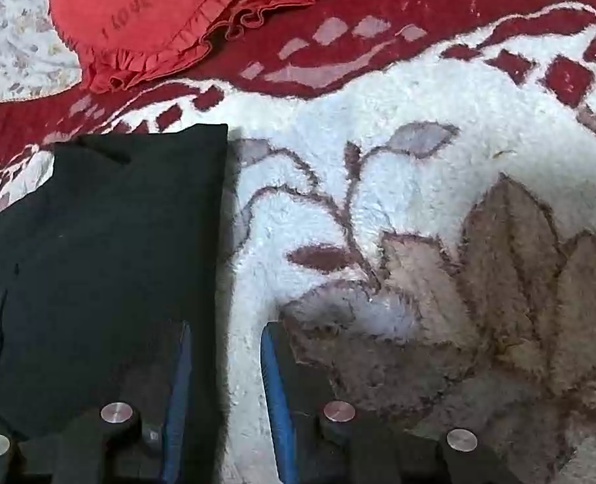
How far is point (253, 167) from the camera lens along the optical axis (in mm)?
200

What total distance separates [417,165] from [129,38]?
290 mm

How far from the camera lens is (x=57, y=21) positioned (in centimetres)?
35.1

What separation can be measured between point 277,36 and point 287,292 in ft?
0.61

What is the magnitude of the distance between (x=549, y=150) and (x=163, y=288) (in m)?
0.17

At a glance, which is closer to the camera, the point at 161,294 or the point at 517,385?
the point at 517,385

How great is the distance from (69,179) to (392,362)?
22.0 cm

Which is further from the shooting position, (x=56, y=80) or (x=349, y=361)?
(x=56, y=80)

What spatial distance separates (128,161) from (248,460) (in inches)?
6.90

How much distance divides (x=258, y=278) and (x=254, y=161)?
0.07m

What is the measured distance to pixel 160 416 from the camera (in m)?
0.08

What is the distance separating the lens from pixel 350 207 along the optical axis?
16.4cm

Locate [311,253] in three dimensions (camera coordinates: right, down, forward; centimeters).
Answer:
(0.5, 0.5, 16.4)

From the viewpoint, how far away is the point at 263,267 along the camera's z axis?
0.17 m

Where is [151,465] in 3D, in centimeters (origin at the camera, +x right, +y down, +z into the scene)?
(-2.6, 4.3, 6.5)

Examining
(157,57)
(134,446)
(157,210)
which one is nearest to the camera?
(134,446)

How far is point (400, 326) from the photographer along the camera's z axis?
5.36 inches

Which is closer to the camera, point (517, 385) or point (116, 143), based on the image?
point (517, 385)

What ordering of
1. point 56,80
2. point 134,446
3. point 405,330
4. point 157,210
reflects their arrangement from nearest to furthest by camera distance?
point 134,446 → point 405,330 → point 157,210 → point 56,80

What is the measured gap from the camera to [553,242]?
0.412 ft

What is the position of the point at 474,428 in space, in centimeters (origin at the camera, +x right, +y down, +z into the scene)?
(6.0, 5.9, 11.2)

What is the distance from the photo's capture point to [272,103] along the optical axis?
0.718ft

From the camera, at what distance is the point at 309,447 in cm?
7.3
